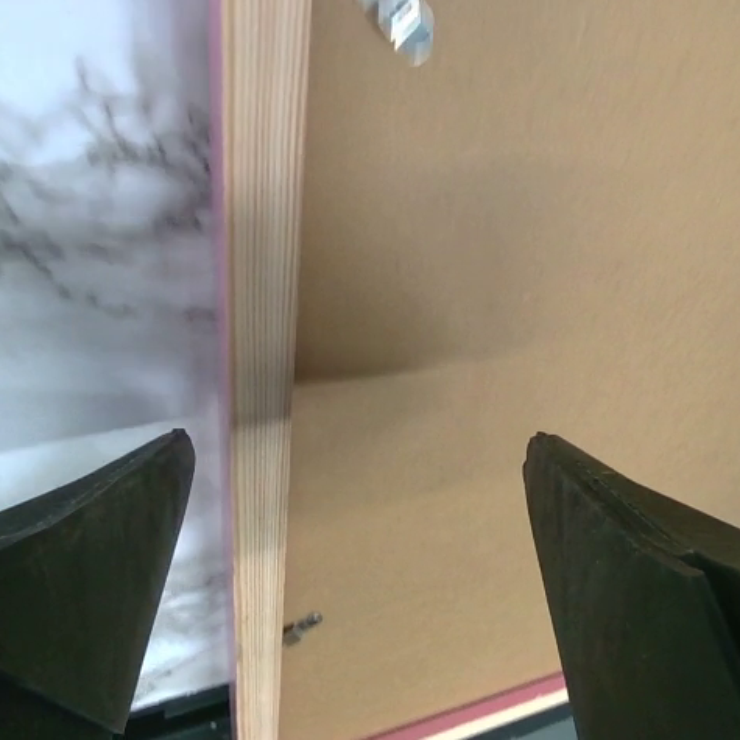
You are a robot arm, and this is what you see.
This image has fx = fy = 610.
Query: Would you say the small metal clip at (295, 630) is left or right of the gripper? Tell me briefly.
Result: Should be left.
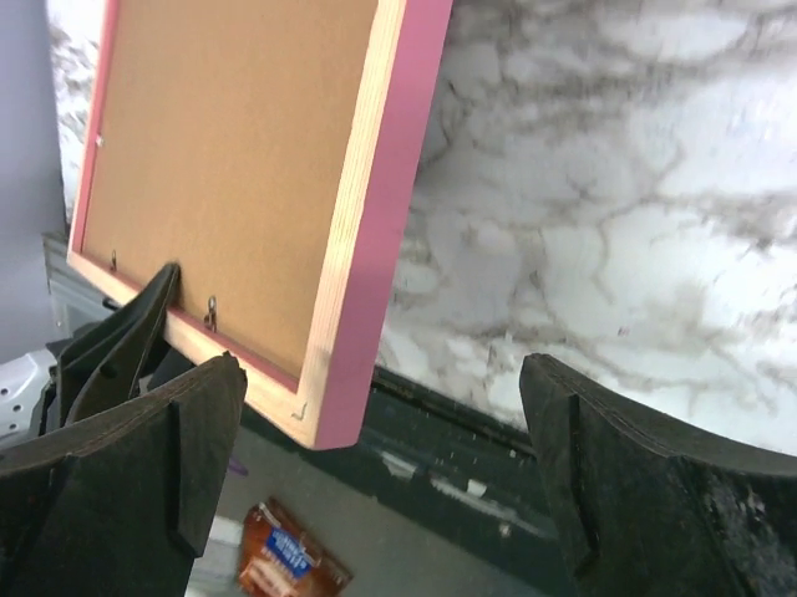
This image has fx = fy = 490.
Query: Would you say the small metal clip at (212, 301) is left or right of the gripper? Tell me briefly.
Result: Should be left.
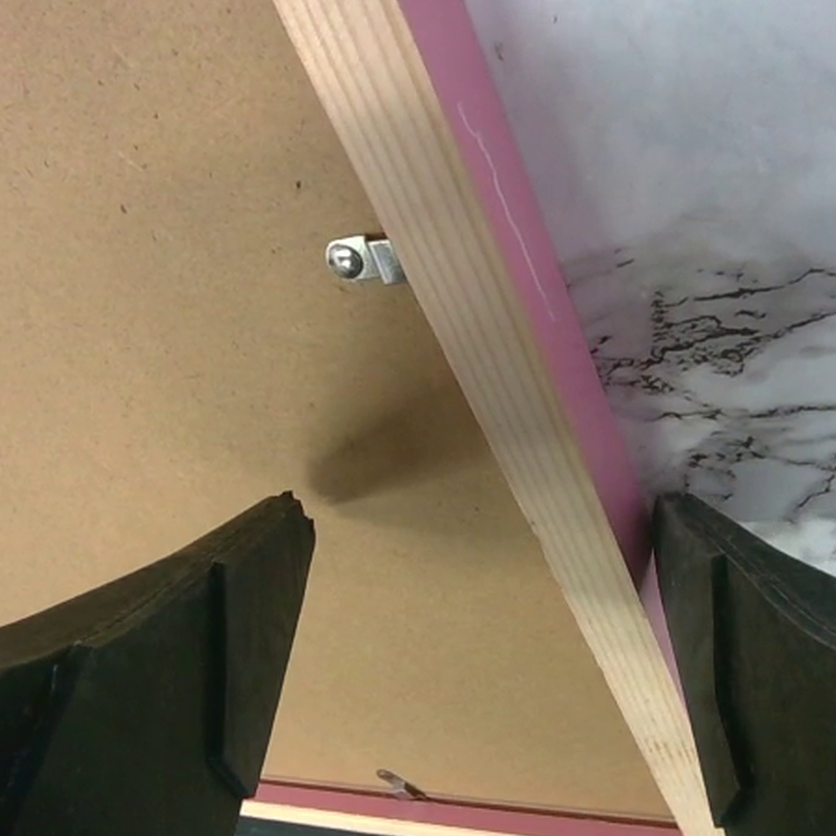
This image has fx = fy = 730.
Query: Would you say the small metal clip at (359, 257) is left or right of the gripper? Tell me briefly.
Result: Should be left.
